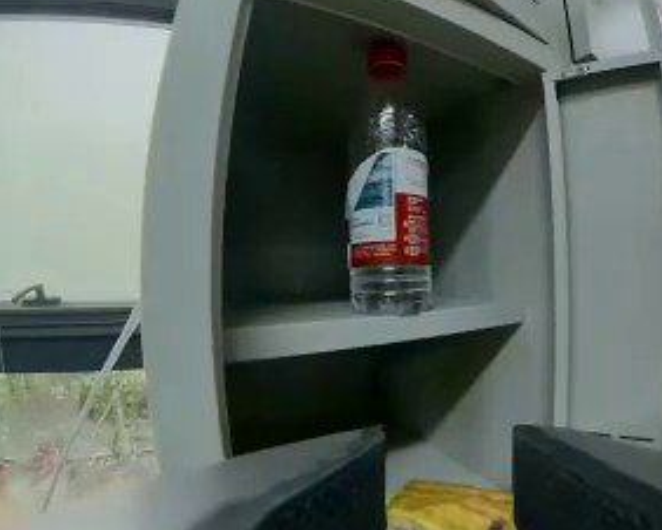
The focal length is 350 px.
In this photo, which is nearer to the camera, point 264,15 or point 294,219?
point 264,15

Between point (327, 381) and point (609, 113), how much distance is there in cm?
55.5

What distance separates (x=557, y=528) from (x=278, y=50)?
1.144ft

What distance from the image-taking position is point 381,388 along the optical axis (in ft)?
1.828

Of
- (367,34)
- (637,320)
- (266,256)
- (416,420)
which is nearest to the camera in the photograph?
(637,320)

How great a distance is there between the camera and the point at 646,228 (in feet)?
0.639

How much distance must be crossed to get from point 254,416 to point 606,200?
56.7 centimetres

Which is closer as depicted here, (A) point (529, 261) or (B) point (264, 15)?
(B) point (264, 15)

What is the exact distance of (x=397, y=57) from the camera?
0.847 ft

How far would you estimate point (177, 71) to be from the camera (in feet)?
0.520

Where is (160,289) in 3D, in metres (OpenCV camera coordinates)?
(-0.074, 0.010, 0.156)

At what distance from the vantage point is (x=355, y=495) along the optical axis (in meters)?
0.081

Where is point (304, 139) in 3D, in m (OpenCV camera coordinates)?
(-0.044, -0.181, 0.515)

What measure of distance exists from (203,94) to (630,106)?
0.299 meters

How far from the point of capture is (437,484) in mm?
324

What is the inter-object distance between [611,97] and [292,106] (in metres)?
0.336

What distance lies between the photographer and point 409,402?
19.02 inches

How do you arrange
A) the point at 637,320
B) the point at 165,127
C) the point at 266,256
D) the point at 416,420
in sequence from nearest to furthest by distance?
the point at 165,127 → the point at 637,320 → the point at 416,420 → the point at 266,256

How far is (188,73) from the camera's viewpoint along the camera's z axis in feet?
0.526

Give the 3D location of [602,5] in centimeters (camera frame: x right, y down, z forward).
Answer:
(27.6, -29.9, 26.2)

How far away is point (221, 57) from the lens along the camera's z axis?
165mm

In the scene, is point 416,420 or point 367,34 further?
point 416,420

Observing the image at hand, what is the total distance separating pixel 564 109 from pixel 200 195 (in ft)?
0.946
